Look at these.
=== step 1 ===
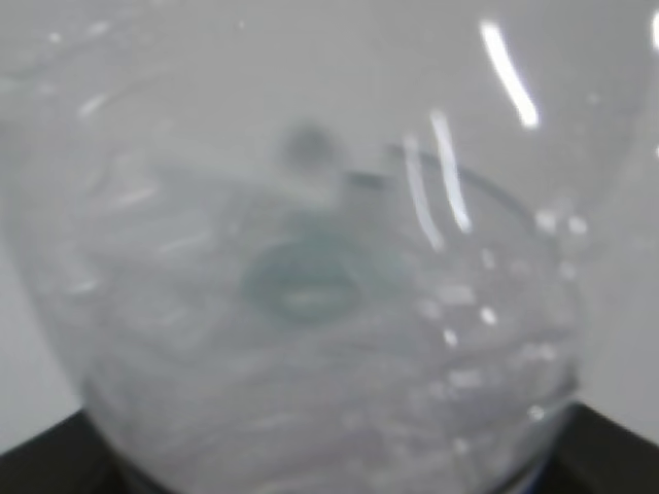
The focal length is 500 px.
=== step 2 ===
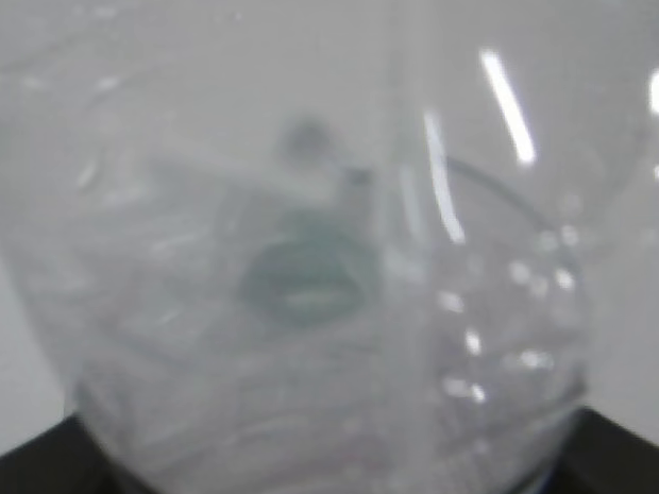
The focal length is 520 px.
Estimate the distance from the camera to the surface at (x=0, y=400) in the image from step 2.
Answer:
13.4 inches
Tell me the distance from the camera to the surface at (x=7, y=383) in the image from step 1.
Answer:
12.2 inches
